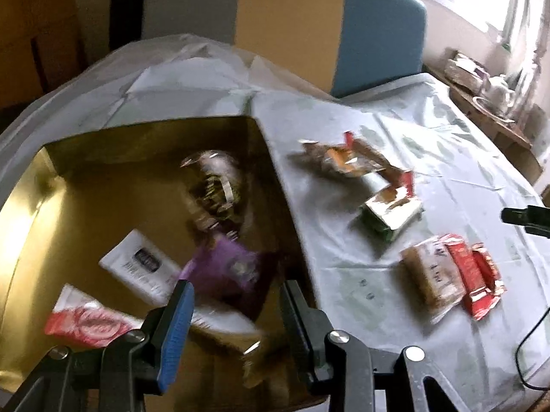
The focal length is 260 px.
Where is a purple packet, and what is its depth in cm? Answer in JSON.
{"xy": [229, 273], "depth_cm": 17.8}
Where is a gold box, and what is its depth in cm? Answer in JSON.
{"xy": [89, 188], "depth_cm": 27.2}
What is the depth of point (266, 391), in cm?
15.3
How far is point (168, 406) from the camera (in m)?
0.14
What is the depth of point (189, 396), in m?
0.15
